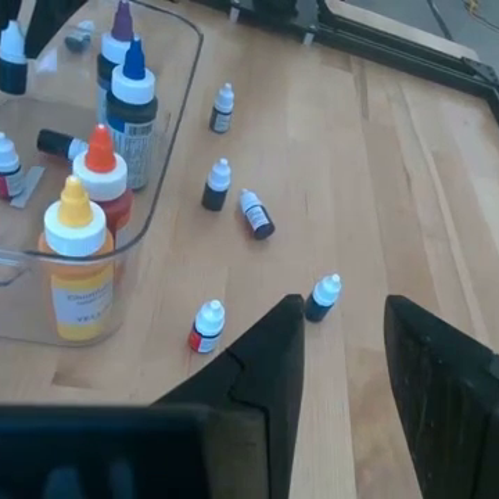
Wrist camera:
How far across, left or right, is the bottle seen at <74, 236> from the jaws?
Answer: 0.113 m left to line up with the bottle seen at <74, 236>.
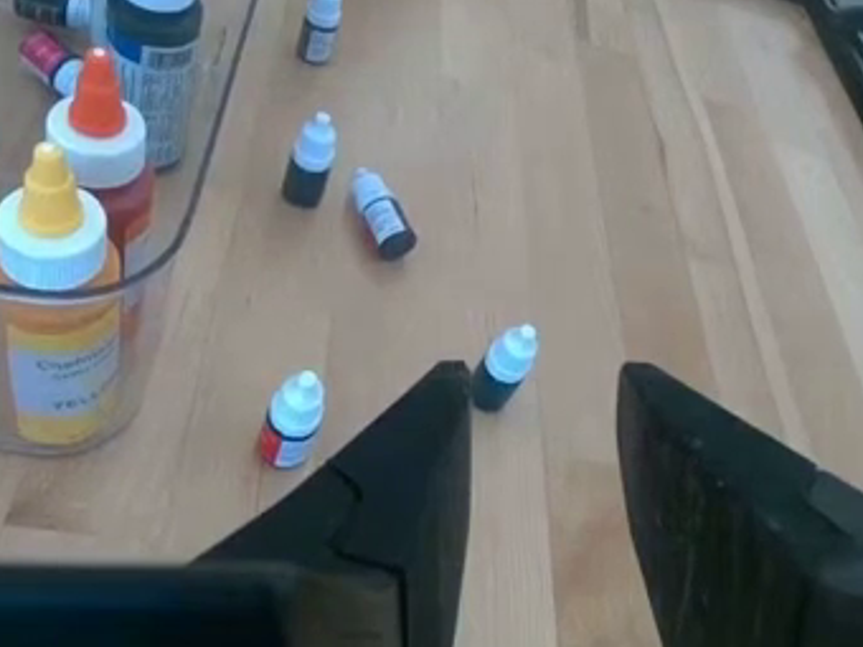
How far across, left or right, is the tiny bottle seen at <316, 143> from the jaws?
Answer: 0.075 m left to line up with the tiny bottle seen at <316, 143>.
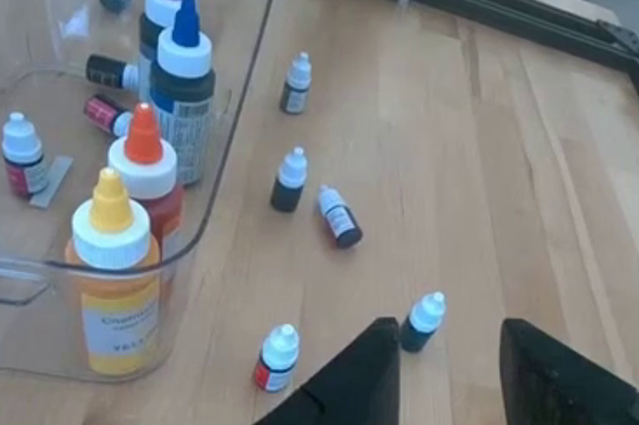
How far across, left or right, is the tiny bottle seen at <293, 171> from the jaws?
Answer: 0.075 m left to line up with the tiny bottle seen at <293, 171>.
